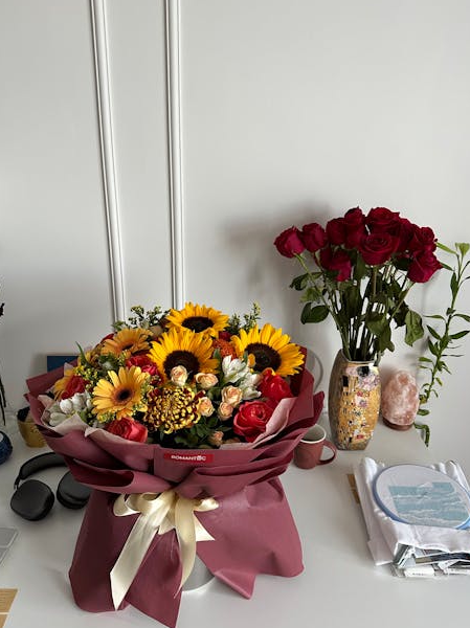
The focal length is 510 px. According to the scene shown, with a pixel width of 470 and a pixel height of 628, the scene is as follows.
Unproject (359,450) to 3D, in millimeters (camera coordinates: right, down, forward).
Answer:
(266, 292, 1093)

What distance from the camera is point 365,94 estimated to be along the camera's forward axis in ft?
3.25

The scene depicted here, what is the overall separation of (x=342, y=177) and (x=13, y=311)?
31.7 inches

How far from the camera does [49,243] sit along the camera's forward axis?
1.12 metres

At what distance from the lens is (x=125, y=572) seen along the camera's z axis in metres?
0.70

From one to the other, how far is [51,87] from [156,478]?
0.79 meters

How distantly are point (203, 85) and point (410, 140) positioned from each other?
431 mm

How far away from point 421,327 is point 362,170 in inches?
13.7

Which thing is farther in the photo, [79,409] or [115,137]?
[115,137]

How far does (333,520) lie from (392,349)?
357mm

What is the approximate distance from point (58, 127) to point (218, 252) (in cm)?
42

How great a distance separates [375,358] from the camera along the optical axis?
3.48ft

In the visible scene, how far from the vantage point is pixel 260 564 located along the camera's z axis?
2.54 ft

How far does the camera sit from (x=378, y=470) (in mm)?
973

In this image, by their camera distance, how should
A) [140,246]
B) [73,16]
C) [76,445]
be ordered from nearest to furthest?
[76,445] → [73,16] → [140,246]

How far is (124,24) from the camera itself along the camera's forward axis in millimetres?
957

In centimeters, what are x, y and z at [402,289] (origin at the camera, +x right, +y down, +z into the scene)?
(34, -5, 105)

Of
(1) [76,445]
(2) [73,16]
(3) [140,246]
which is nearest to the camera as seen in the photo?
(1) [76,445]

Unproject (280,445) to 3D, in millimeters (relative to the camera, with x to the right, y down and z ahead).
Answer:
(61, 177, 689)

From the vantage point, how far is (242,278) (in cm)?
114

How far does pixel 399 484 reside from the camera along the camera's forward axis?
93 cm

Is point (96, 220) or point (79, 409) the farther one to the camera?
point (96, 220)
